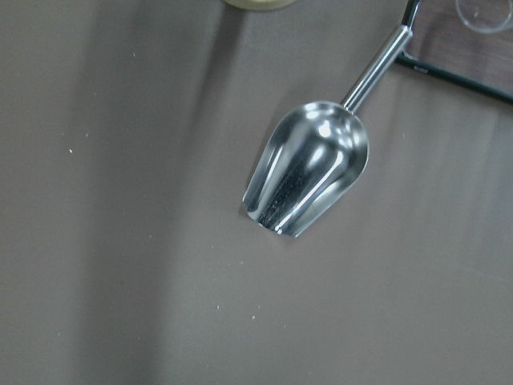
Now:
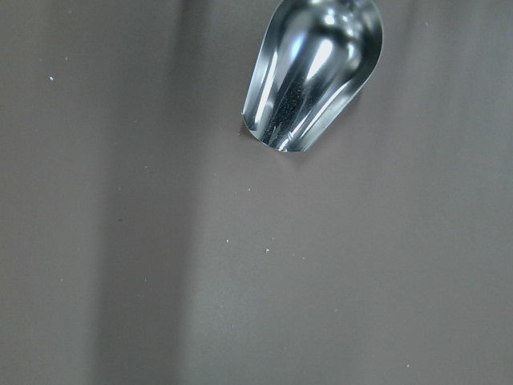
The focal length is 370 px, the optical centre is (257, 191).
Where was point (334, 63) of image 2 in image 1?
[327, 165]
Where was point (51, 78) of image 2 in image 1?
[71, 150]
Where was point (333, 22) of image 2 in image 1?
[328, 133]
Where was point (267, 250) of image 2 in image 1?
[253, 317]
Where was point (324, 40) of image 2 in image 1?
[319, 146]
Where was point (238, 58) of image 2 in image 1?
[243, 148]
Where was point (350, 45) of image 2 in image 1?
[341, 153]
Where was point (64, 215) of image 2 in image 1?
[68, 274]
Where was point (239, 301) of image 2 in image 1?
[223, 362]
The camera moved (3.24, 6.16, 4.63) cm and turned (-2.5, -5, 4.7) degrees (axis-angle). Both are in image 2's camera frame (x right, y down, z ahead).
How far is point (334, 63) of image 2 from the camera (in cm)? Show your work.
Match in image 1: (327, 165)
Lens distortion: small
Without the rotation = (327, 165) rotated by (2.5, 5, -4.7) degrees = (358, 141)
Shift in y = 141 - 63 = 78 px
Pixels from centre = 141 - 191 = -50 px
Depth = (focal length * move down - pixels from centre * move ahead) / shift = (370 * 6.16 - (-50) * 4.63) / 78 = (2279.2 - (-231.5)) / 78 = 2510.7 / 78 = 32.2 cm
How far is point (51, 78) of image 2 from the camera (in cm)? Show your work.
Match in image 1: (71, 150)
Lens distortion: small
Without the rotation = (71, 150) rotated by (2.5, 5, -4.7) degrees = (106, 149)
Shift in y = 149 - 78 = 71 px
Pixels from centre = 149 - 191 = -42 px
Depth = (focal length * move down - pixels from centre * move ahead) / shift = (370 * 6.16 - (-42) * 4.63) / 71 = (2279.2 - (-194.46)) / 71 = 2473.66 / 71 = 34.8 cm
